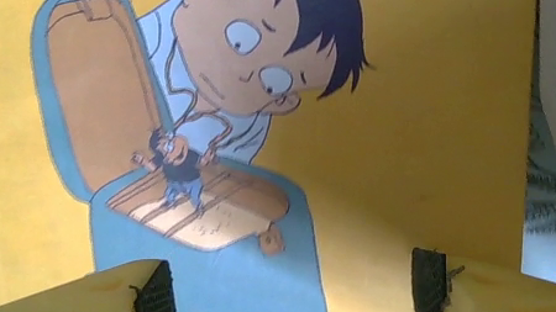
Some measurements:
By how much should the gripper move forward to bring its tips level with the yellow cartoon book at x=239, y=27, in centimetres? 3.1
L/R offset to the yellow cartoon book from the tips, in centimetres? Positive means right. -1.2
What vertical correction in the tool frame aligns the tool tip with the yellow cartoon book, in centimetres? Positive means up. +4.1
